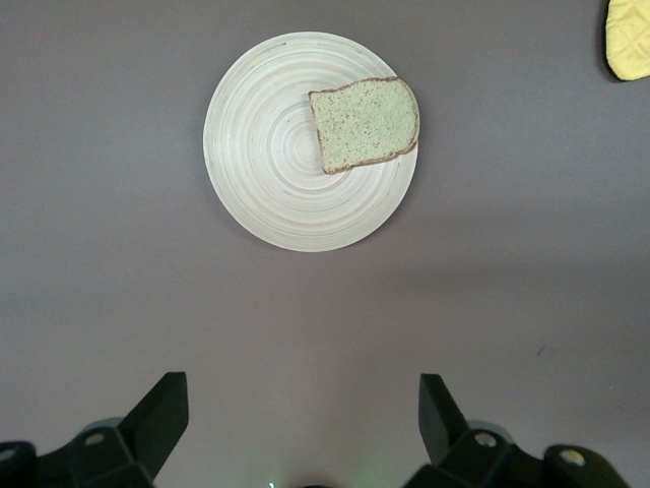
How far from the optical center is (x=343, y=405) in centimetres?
66.8

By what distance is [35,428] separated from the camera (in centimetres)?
68.7

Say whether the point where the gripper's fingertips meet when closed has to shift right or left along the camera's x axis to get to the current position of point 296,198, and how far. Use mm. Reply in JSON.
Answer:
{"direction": "left", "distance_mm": 38}

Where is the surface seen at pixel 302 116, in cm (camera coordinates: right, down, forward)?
(-3.8, -19.3, 57.4)

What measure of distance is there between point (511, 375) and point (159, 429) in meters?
0.656

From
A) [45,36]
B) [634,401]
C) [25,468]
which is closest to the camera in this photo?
[25,468]

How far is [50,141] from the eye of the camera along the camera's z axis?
23.49 inches

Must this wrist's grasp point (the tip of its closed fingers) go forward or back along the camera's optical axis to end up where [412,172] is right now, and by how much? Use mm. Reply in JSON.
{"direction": "forward", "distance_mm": 399}

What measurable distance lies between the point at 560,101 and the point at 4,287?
3.011 ft

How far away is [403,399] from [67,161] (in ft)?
2.166

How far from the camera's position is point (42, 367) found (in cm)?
66.6

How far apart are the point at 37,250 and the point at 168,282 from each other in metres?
0.216

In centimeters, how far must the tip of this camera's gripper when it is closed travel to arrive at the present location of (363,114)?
45.4

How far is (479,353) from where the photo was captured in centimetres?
64.7

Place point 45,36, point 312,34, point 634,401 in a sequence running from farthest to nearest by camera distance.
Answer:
point 634,401, point 45,36, point 312,34

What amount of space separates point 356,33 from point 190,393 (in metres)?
0.634

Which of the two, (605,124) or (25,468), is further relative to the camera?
(605,124)

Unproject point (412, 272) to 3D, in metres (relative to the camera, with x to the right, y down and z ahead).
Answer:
(0.134, 0.039, 0.626)

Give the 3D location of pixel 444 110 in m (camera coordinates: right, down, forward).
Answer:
(0.172, -0.204, 0.581)

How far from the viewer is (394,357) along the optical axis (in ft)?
2.137

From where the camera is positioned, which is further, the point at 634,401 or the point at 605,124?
the point at 634,401

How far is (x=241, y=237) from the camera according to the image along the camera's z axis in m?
0.623

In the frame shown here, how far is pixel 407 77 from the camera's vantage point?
0.575 metres

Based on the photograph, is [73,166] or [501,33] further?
[73,166]

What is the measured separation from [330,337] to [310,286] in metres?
0.092

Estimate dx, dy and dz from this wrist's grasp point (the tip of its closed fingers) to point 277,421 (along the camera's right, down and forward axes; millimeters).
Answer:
(-77, 236, 512)

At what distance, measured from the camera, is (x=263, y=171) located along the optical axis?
58.3 centimetres
